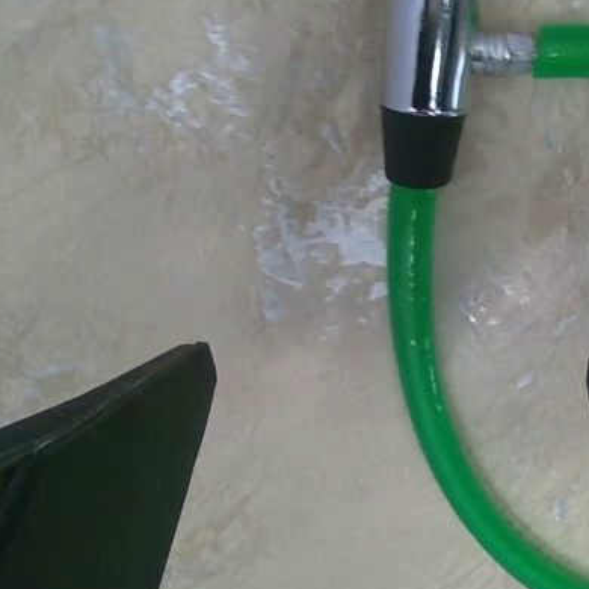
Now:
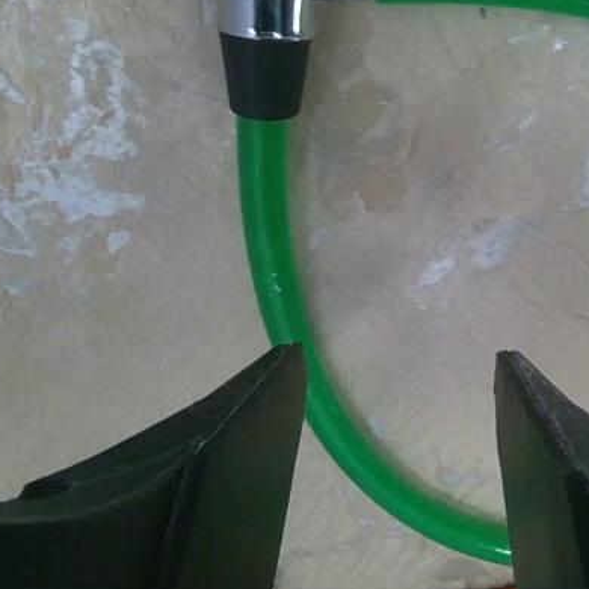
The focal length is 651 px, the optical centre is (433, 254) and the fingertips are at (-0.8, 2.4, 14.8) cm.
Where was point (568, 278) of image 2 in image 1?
out of view
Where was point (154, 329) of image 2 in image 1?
[384, 376]
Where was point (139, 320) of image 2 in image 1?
[374, 365]
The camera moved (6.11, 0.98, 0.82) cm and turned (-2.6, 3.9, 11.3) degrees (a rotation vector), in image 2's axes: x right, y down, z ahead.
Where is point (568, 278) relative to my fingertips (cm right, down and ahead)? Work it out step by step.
Match in image 1: out of view, so can't triangulate
Depth ≈ 19.9 cm
Right of the camera = (x - centre x) * depth / focal length = (568 - 433) * 19.9 / 651 = 4.1 cm
Down from the camera = (y - centre y) * depth / focal length = (278 - 254) * 19.9 / 651 = 0.7 cm
Offset = (right, down, depth) - fingertips = (4.1, 0.7, 19.9) - (-0.8, 2.4, 14.8) = (4.9, -1.7, 5.1) cm
Between the fingers? no
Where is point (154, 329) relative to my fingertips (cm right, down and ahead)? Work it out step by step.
Match in image 1: (384, 376)
Lens distortion: small
Without the rotation = (384, 376) rotated by (2.6, -3.9, -11.3) degrees = (362, 358)
Disparity in x = 362 - 154 = 208 px
Pixels from centre = 362 - 433 = -71 px
Depth = (focal length * move right - pixels from centre * move ahead) / disparity = (651 * 6.11 - (-71) * 0.82) / 208 = (3977.61 - (-58.22)) / 208 = 4035.83 / 208 = 19.4 cm
Right of the camera = (x - centre x) * depth / focal length = (154 - 433) * 19.4 / 651 = -8.3 cm
Down from the camera = (y - centre y) * depth / focal length = (329 - 254) * 19.4 / 651 = 2.2 cm
Offset = (right, down, depth) - fingertips = (-8.3, 2.2, 19.4) - (-0.8, 2.4, 14.8) = (-7.5, -0.2, 4.6) cm
Between the fingers? no
